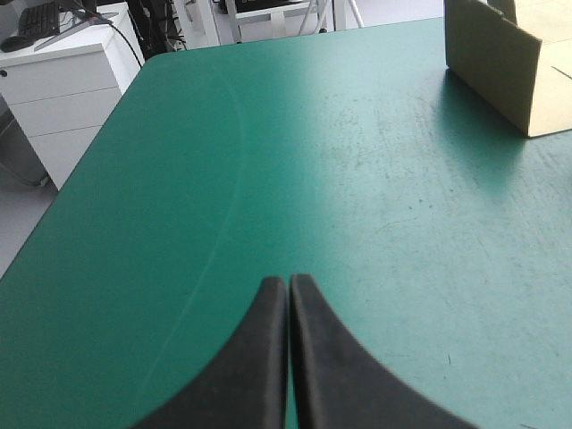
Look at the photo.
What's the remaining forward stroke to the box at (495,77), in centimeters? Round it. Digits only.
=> 38
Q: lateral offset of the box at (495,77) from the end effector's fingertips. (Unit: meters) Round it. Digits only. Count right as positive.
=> +0.22
